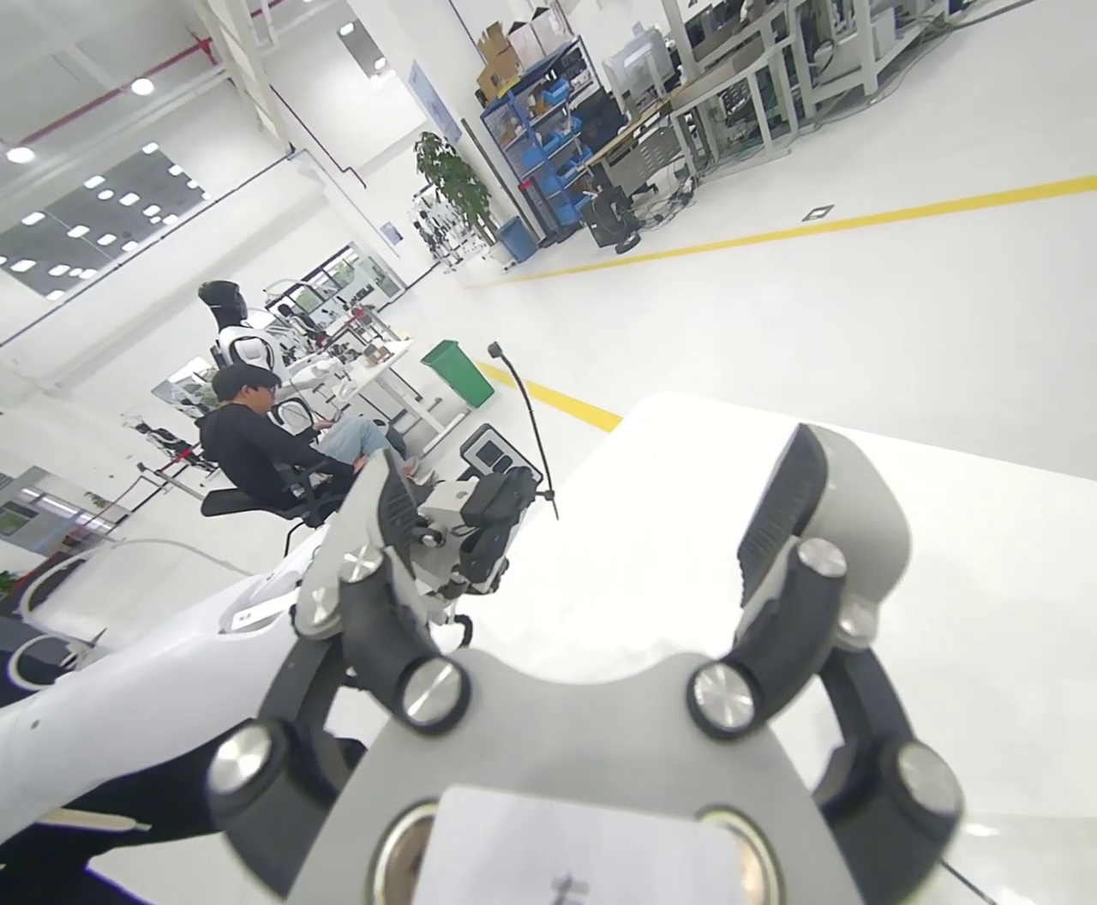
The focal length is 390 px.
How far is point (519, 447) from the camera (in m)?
2.089
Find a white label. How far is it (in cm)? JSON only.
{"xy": [497, 847], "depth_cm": 4.4}
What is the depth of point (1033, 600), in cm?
25.6
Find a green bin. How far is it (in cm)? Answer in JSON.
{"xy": [443, 359], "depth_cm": 255.7}
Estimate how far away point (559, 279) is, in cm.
394.9
